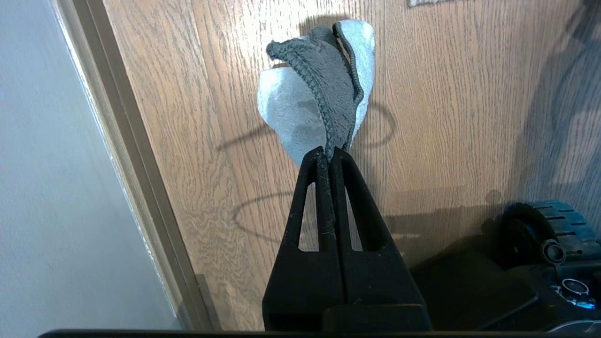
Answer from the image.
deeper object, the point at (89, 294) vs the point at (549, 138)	The point at (549, 138).
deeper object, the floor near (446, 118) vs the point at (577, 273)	The floor near (446, 118).
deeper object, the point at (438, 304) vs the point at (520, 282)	The point at (438, 304).
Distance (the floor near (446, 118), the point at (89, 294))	53.2 cm.
